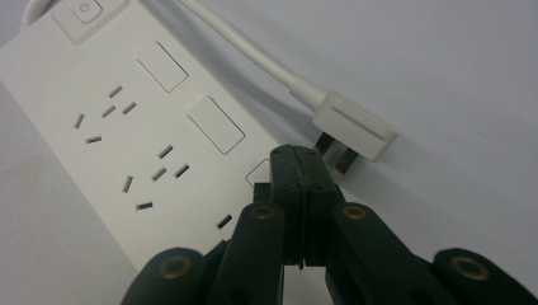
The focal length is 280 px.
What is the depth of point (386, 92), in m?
0.152
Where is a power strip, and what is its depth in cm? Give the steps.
Position in the image: (161, 146)
Endpoints: (70, 174), (208, 73)
Size in the image = √((208 − 70)² + (174 − 73)²) = 171 px
Physical size ≈ 8.3 cm
Depth = focal length × physical size ÷ size in the image = 280 × 8.3 ÷ 171 = 13.6 cm
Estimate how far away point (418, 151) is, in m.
0.143
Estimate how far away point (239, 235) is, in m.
0.064
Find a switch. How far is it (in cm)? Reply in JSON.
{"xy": [86, 12], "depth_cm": 14.8}
